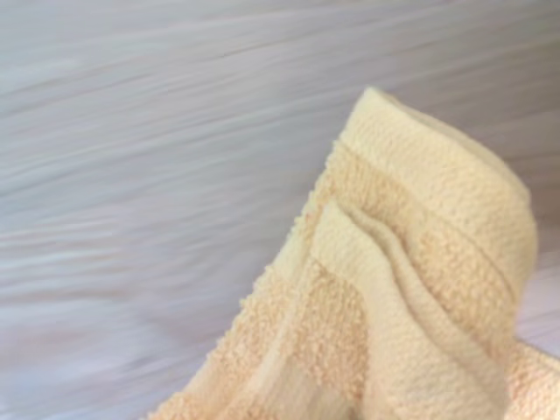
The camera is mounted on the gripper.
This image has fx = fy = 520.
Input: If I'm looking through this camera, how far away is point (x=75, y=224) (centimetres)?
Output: Roughly 17.4 centimetres.
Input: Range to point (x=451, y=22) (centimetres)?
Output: The camera is 19.5 centimetres from point (x=451, y=22).
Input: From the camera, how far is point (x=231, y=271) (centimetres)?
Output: 17.2 centimetres or so.
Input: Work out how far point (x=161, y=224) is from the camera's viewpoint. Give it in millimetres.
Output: 175 millimetres or so.
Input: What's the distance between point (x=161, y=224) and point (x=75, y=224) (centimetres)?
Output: roughly 2.8 centimetres
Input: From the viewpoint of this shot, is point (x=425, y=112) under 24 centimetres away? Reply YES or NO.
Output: YES
